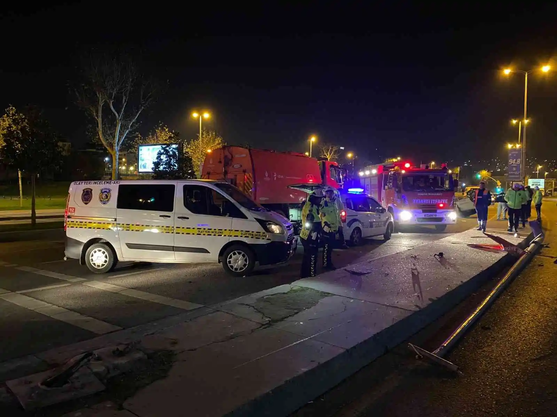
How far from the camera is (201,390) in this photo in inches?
138

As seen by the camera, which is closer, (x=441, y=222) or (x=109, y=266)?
(x=109, y=266)

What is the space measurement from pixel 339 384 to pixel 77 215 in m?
7.16

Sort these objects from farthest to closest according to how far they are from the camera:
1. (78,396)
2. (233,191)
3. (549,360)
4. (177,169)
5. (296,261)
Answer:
1. (177,169)
2. (296,261)
3. (233,191)
4. (549,360)
5. (78,396)

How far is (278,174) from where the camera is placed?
15.5 metres

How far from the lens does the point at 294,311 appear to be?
575 centimetres

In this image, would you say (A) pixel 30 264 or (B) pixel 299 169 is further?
(B) pixel 299 169

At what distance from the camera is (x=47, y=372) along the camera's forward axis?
384cm

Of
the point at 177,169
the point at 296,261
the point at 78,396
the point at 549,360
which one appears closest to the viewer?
the point at 78,396

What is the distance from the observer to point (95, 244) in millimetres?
9062

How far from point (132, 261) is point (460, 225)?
16.9 metres

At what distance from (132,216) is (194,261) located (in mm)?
1590

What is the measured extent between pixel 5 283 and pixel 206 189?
4.18 meters

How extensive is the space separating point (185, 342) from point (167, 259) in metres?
4.38

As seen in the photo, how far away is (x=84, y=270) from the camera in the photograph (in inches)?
373

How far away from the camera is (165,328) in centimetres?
512

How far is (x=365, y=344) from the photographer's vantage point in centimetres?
457

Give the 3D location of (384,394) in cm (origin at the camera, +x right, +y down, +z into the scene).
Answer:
(95, 167, 387)

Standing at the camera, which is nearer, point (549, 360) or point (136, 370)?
point (136, 370)

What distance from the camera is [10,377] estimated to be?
393 centimetres

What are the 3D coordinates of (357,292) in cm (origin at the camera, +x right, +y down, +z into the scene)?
(123, 131, 673)

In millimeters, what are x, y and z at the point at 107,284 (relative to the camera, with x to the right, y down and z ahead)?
(-3211, 1428, 8094)

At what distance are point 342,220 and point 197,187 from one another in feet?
17.7
